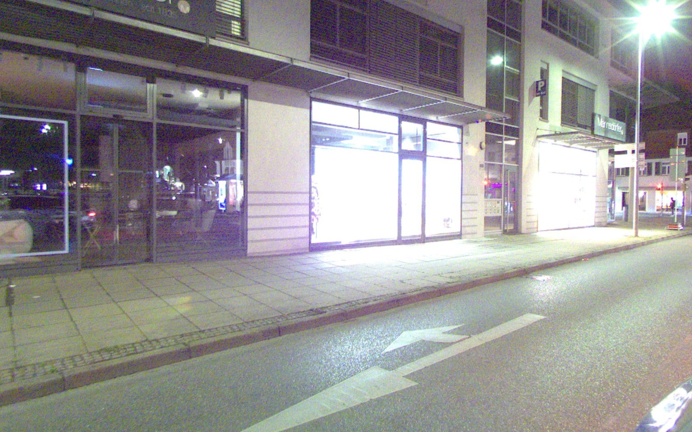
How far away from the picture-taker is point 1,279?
5898mm

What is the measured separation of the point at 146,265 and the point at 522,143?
1396 cm

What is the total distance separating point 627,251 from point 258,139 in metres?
10.7

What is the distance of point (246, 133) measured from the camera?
8.51 m

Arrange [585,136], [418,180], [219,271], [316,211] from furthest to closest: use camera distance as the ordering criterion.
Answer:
1. [585,136]
2. [418,180]
3. [316,211]
4. [219,271]

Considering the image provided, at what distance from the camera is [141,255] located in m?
8.41

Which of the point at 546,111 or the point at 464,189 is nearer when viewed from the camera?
the point at 464,189

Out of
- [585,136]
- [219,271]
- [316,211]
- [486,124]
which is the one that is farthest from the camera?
[585,136]

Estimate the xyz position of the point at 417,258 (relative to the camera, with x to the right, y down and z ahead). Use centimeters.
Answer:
(156, 90, 921)

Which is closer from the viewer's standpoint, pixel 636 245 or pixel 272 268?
pixel 272 268

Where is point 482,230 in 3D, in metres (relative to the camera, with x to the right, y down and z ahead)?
(4.61, 0.47, 14.32)

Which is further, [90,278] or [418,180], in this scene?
[418,180]

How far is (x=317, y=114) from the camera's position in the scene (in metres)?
11.9

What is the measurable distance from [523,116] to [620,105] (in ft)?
50.3

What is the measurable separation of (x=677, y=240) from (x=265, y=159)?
1562 cm

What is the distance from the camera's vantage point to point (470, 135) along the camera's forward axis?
540 inches

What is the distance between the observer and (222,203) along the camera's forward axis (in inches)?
434

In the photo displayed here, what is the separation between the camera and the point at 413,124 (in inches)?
540

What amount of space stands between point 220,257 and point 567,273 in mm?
6926

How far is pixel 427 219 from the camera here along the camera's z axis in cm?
1368

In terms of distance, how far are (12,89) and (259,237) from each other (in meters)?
6.36

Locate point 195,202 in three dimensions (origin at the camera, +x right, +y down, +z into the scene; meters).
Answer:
(-4.24, -0.36, 11.59)

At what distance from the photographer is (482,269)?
26.6ft
